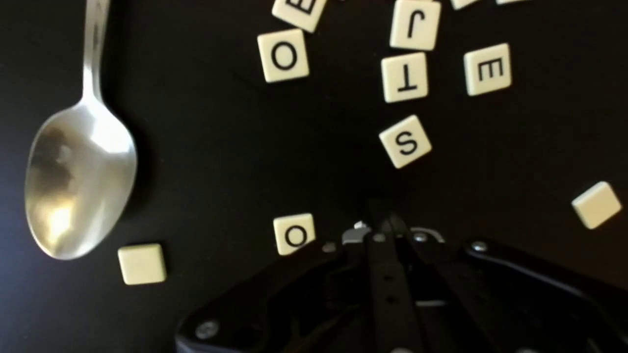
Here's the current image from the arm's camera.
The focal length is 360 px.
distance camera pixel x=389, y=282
around 0.095 m
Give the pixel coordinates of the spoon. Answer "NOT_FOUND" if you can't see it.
x=81, y=182
